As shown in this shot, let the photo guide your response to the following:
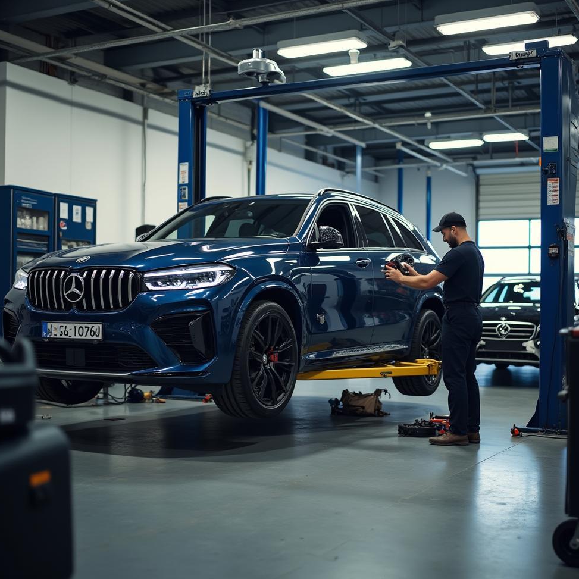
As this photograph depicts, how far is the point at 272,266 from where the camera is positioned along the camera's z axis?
5.60m

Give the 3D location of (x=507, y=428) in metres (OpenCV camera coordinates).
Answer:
(1.89, 1.20, 6.87)

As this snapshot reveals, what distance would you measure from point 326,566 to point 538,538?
1063 millimetres

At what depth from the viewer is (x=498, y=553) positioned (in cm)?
328

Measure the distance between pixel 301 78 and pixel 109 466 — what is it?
549 inches

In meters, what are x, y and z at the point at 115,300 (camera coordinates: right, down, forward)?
(-1.13, 0.07, 5.18)

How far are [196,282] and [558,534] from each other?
9.23 feet

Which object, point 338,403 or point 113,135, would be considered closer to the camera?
point 338,403

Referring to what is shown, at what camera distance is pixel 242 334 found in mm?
5287

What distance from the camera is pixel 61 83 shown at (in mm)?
14354

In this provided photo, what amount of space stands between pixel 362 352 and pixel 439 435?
0.94 metres

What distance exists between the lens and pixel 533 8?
10460 millimetres

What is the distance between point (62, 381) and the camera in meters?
6.21

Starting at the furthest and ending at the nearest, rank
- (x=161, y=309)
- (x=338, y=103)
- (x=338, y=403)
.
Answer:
(x=338, y=103), (x=338, y=403), (x=161, y=309)

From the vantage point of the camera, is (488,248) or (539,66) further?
(488,248)

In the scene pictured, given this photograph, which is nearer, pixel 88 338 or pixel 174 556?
pixel 174 556

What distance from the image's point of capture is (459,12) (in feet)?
40.8

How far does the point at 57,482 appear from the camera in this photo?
6.85 feet

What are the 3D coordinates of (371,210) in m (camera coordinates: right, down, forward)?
(0.76, -0.73, 7.36)

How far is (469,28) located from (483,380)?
16.4ft

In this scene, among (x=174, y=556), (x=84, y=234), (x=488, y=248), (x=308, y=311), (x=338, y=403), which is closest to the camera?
(x=174, y=556)

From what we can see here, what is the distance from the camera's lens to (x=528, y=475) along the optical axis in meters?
4.93

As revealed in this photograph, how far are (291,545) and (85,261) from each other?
2.72 m
